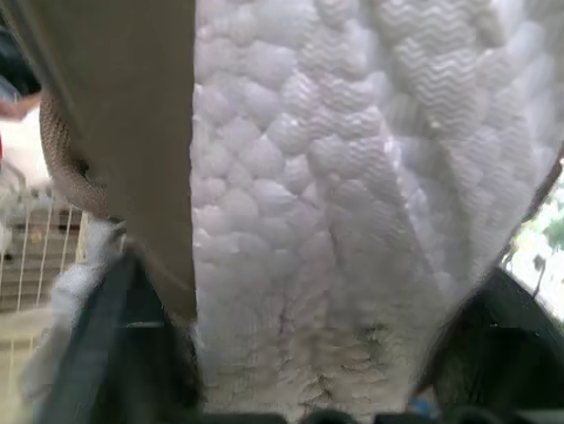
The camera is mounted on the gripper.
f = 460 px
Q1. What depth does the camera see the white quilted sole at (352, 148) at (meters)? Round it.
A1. Roughly 0.07 meters

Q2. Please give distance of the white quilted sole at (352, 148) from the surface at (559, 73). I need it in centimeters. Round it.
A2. Roughly 3 centimeters

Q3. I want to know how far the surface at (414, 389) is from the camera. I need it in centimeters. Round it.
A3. Roughly 8 centimeters

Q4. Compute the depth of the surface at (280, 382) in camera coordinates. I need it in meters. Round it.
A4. Roughly 0.07 meters

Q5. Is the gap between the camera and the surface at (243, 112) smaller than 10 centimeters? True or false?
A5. True

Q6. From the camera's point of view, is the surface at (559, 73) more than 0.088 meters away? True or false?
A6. False

